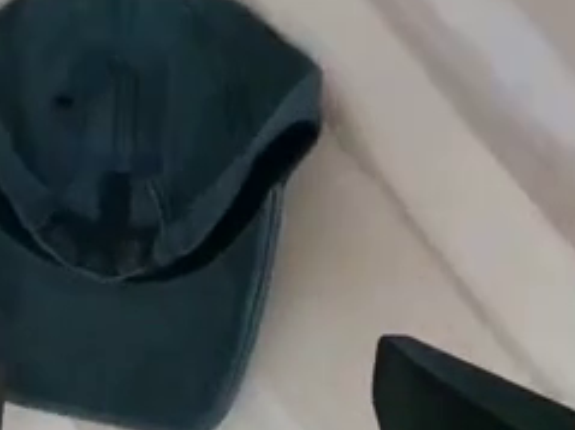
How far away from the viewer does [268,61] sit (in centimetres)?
35.5

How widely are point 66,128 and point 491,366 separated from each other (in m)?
0.221

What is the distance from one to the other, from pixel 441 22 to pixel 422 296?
123mm

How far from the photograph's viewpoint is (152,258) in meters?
0.357

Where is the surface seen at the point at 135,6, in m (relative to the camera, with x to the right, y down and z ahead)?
(-0.071, -0.097, 0.356)

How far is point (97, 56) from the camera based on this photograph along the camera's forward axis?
1.169ft

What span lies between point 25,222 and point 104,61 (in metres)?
0.084

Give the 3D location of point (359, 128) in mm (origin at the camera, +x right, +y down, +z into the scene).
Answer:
(30, -40, 374)

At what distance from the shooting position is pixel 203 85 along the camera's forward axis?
1.158 ft

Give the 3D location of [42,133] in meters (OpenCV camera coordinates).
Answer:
(-0.117, -0.040, 0.359)

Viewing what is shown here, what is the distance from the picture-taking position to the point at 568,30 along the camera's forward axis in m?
0.368

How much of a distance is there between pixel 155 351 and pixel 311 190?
105 mm

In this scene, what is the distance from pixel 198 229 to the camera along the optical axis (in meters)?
0.354

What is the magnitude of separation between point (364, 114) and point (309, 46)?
0.041 metres

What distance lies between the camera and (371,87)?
0.373 metres

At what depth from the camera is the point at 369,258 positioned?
0.373 metres

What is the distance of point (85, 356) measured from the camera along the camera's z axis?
366 millimetres

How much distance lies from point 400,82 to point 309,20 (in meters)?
0.051
